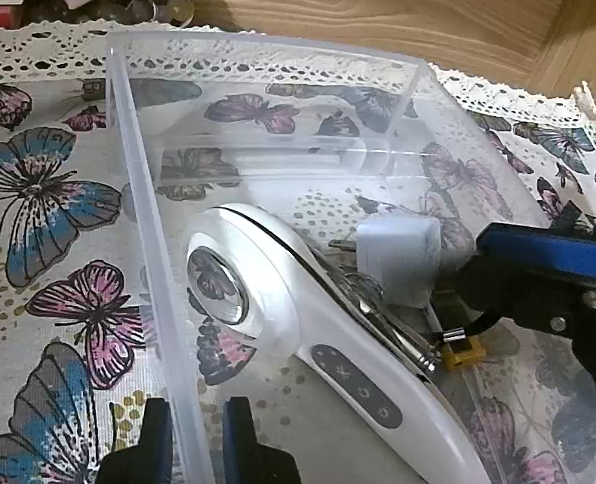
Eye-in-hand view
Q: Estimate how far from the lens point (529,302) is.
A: It's 12.6 centimetres away.
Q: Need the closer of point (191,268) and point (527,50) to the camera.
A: That would be point (191,268).
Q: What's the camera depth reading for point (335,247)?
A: The depth is 22.7 centimetres.
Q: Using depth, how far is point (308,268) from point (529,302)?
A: They're about 7.6 centimetres apart.
